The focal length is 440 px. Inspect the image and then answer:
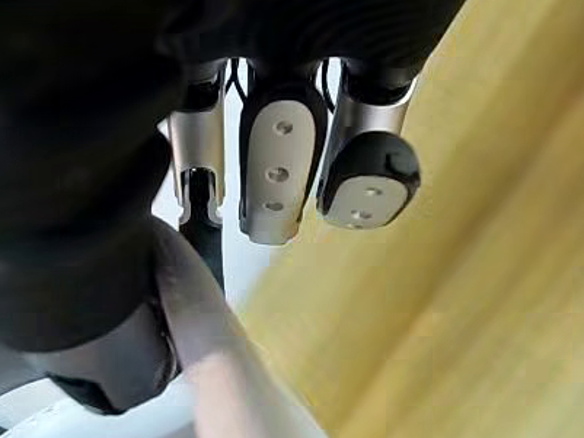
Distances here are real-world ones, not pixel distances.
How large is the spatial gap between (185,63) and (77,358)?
5.3 cm

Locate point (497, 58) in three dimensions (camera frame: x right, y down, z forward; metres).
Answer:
(0.077, -0.061, 0.178)

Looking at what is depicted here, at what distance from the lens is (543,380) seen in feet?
0.50

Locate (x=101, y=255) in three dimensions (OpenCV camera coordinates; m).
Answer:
(-0.027, 0.005, 0.059)

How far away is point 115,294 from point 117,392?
0.02 meters

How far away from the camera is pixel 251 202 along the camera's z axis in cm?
11.3

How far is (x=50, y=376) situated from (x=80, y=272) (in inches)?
0.97

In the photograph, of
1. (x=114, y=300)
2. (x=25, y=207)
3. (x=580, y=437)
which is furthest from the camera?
(x=580, y=437)

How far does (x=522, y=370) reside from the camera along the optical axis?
15.9 cm

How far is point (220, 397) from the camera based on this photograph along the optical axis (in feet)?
0.22

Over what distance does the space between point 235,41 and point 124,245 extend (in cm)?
3.8

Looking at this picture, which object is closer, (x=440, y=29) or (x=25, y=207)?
(x=25, y=207)

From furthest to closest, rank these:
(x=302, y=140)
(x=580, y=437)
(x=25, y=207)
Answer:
1. (x=580, y=437)
2. (x=302, y=140)
3. (x=25, y=207)

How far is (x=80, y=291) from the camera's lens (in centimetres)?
6.1

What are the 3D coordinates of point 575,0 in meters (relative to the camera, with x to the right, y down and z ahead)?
(0.104, -0.081, 0.174)

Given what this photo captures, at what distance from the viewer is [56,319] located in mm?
62

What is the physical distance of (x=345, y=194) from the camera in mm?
112

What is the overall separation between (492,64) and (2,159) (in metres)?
0.18

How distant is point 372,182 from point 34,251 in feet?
0.25

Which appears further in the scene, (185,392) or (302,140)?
(302,140)

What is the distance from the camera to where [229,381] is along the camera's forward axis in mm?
68

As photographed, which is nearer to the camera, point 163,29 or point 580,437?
point 163,29

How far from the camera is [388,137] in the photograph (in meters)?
0.11
